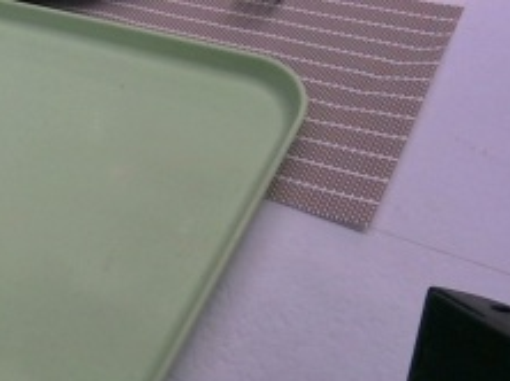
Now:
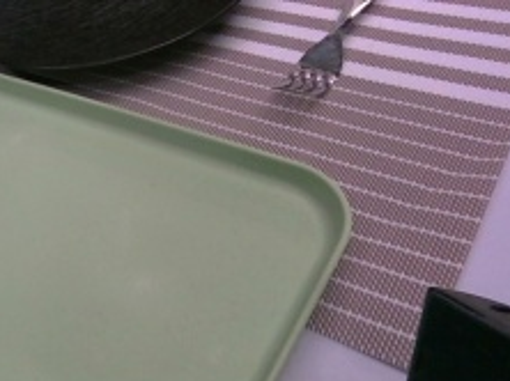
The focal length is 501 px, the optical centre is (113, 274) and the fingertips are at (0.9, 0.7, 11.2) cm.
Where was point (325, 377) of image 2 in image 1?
[283, 238]
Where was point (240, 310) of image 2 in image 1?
[205, 189]
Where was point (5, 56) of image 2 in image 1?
out of view
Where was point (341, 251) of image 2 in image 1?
[295, 133]
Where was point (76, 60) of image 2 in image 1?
out of view
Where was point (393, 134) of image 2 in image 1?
[346, 32]
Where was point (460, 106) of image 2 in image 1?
[406, 5]
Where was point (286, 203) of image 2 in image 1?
[247, 95]
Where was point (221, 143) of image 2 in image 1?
[186, 43]
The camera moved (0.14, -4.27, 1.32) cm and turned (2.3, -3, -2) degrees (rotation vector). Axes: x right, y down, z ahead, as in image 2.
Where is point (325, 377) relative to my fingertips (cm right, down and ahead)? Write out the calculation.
In image 1: (283, 238)
Lens distortion: small
With the camera's turn undone = (283, 238) rotated by (-2.3, 3, 2) degrees = (313, 264)
Disparity in y = 264 - 377 = -113 px
Pixels from centre = 264 - 274 = -10 px
Depth = (focal length × move down - pixels from centre × move ahead) / disparity = (501 × (-4.27) - (-10) × 1.32) / (-113) = (-2139.27 - (-13.2)) / (-113) = -2126.07 / (-113) = 18.8 cm
Right of the camera = (x - centre x) × depth / focal length = (325 - 113) × 18.8 / 501 = 8.0 cm
Down from the camera = (y - centre y) × depth / focal length = (377 - 274) × 18.8 / 501 = 3.9 cm
From the fingertips = (right, down, depth) - fingertips = (8.0, 3.9, 18.8) - (0.9, 0.7, 11.2) = (7.1, 3.2, 7.6) cm
Between the fingers? no
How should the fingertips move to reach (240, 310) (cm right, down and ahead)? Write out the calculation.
In image 1: (205, 189)
Lens distortion: small
With the camera's turn undone = (205, 189) rotated by (-2.3, 3, 2) degrees = (234, 212)
Disparity in y = 212 - 310 = -98 px
Pixels from centre = 212 - 274 = -62 px
Depth = (focal length × move down - pixels from centre × move ahead) / disparity = (501 × (-4.27) - (-62) × 1.32) / (-98) = (-2139.27 - (-81.84)) / (-98) = -2057.43 / (-98) = 21.0 cm
Right of the camera = (x - centre x) × depth / focal length = (240 - 113) × 21.0 / 501 = 5.3 cm
Down from the camera = (y - centre y) × depth / focal length = (310 - 274) × 21.0 / 501 = 1.5 cm
From the fingertips = (right, down, depth) - fingertips = (5.3, 1.5, 21.0) - (0.9, 0.7, 11.2) = (4.4, 0.8, 9.8) cm
Between the fingers? no
